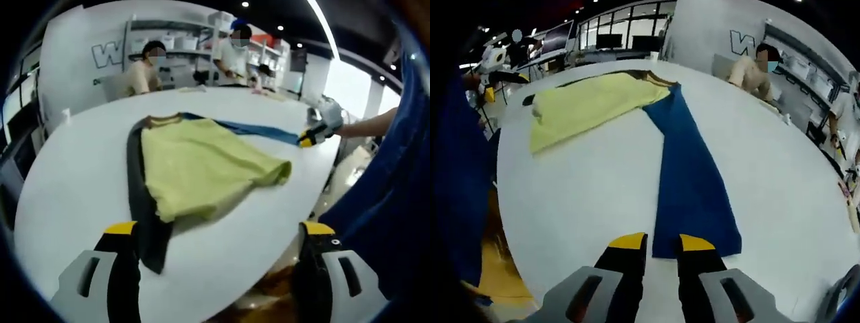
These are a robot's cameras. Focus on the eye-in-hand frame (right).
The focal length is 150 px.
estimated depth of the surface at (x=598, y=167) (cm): 17.6
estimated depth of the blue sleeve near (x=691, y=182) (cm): 16.8
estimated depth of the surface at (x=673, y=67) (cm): 84.5
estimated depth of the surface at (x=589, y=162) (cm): 18.0
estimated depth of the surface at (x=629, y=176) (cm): 17.0
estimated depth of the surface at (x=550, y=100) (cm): 29.3
